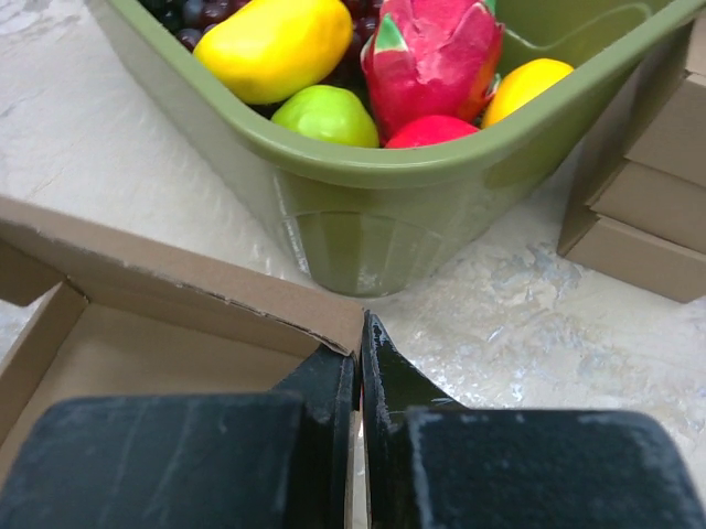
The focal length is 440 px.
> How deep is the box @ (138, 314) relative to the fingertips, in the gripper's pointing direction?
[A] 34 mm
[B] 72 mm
[B]
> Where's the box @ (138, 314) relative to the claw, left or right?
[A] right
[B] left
[B]
